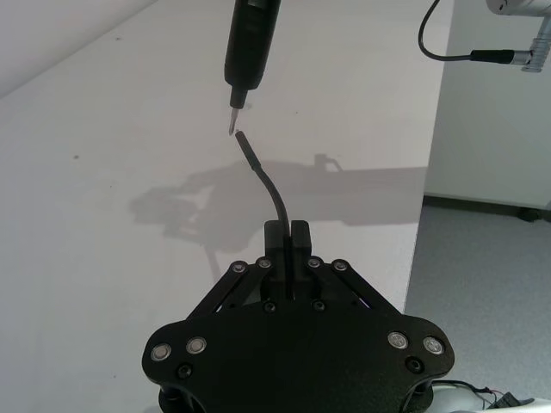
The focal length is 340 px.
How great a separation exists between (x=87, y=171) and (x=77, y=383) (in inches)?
7.49

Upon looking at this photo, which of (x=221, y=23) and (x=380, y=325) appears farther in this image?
(x=221, y=23)

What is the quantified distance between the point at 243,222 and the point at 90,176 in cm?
16.0

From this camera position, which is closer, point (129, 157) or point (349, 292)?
point (349, 292)

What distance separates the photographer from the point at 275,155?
0.325m

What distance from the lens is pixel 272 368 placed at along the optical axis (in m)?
0.091

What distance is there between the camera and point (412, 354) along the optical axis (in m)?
0.095

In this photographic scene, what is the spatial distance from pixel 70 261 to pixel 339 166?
0.792 ft

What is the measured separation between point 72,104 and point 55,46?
0.158 metres

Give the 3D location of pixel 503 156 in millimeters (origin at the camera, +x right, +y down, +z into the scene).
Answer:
(619, -141, 908)

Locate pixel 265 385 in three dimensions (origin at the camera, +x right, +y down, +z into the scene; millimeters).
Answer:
(-2, 46, 88)

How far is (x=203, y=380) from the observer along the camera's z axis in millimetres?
89

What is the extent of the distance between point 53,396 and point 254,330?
0.648 ft

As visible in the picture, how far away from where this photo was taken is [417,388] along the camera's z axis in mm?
93

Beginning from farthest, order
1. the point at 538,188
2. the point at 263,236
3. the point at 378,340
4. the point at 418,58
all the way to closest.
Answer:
the point at 538,188, the point at 418,58, the point at 263,236, the point at 378,340

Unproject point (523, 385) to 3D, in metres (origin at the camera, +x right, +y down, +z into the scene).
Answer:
(0.595, 0.426, 0.804)

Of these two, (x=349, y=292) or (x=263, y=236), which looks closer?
(x=349, y=292)

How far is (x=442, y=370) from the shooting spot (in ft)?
0.302

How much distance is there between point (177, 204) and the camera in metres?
0.295

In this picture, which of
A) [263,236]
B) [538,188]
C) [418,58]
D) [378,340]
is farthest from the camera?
[538,188]

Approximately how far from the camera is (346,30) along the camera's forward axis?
1.566 feet

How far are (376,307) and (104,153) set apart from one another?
314mm

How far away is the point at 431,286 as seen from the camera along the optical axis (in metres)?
0.960
